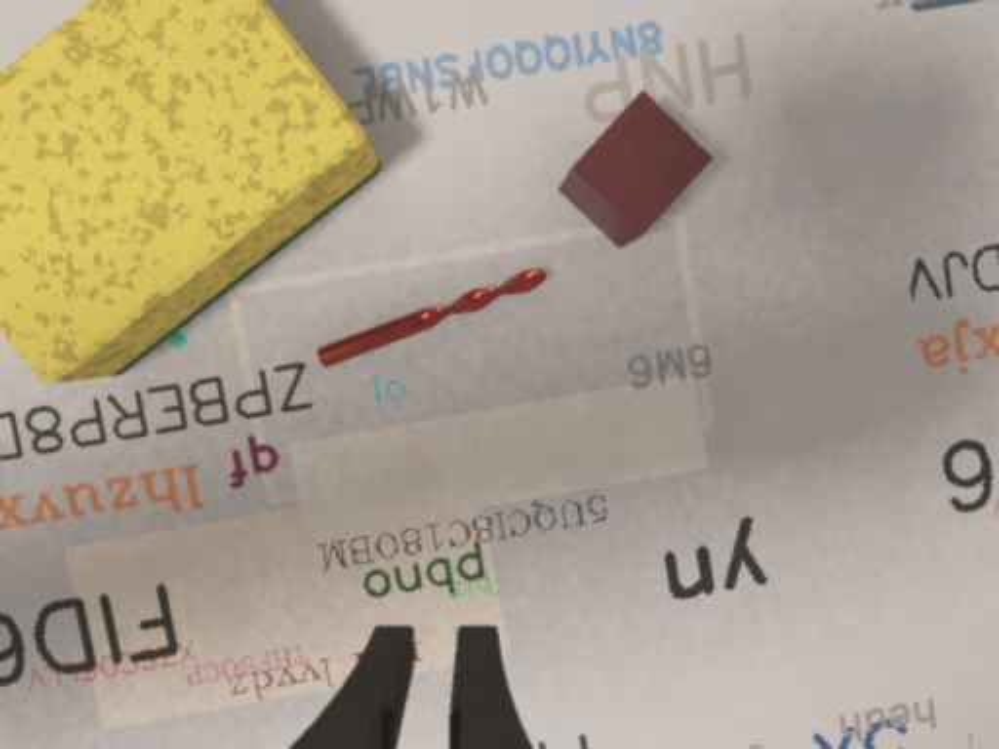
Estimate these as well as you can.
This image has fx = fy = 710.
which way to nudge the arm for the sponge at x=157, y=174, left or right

left

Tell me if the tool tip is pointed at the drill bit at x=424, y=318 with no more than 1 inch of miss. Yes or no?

no

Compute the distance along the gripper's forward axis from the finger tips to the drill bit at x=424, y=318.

approximately 78 millimetres

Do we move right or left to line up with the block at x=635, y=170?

right

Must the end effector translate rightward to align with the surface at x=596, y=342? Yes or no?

yes

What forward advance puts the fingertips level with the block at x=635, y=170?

approximately 54 millimetres

